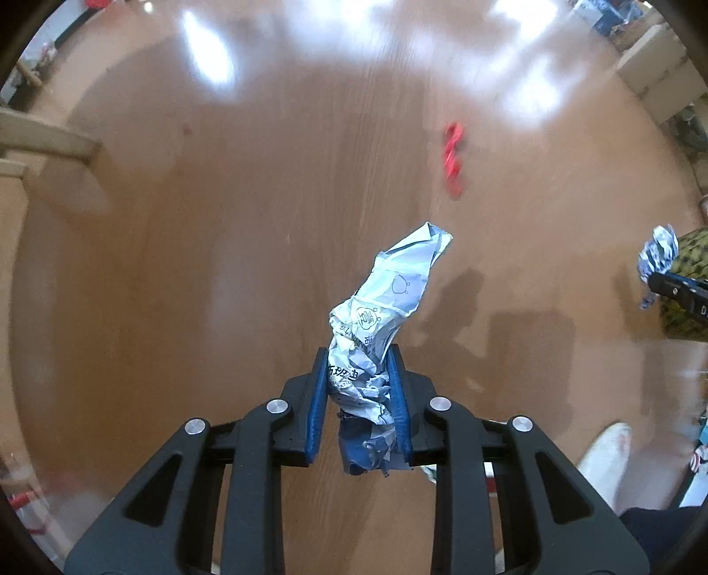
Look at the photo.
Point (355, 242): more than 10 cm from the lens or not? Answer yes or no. Yes
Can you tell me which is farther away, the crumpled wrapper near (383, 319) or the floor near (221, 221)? The floor, it's more distant.
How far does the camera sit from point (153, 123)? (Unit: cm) Depth: 21.2 cm.
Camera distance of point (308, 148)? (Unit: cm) Close to 21.9 cm.
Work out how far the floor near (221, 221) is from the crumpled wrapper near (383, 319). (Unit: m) Looks like 0.174 m.
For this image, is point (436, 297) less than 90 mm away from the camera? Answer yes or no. No
